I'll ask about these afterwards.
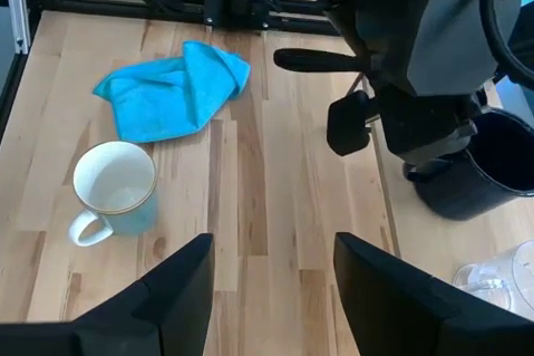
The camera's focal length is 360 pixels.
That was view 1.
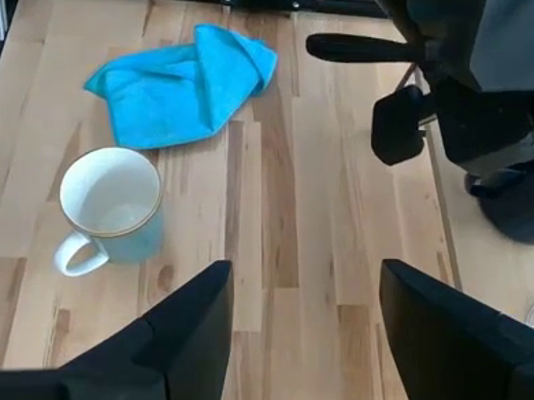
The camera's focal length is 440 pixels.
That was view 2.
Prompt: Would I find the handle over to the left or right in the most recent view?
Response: Left.

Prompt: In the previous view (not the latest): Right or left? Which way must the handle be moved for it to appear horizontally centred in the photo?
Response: Right.

